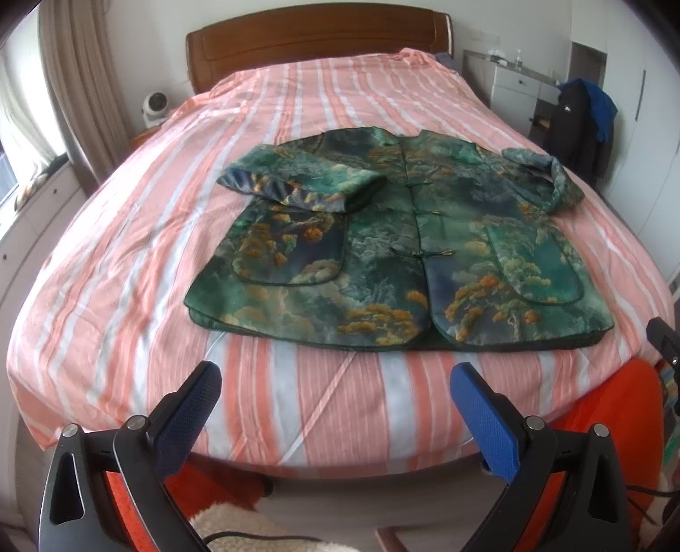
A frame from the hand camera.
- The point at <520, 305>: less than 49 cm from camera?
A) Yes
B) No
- A
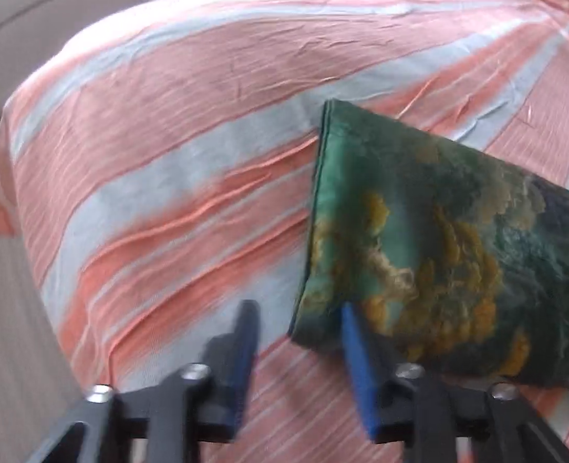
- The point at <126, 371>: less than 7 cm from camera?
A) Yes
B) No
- B
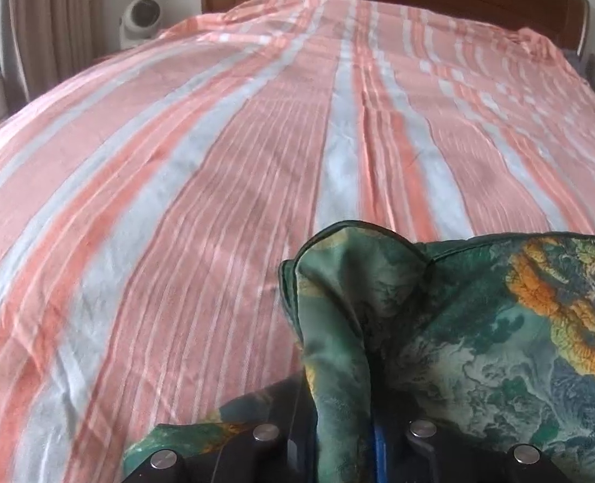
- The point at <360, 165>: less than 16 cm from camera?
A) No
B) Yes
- A
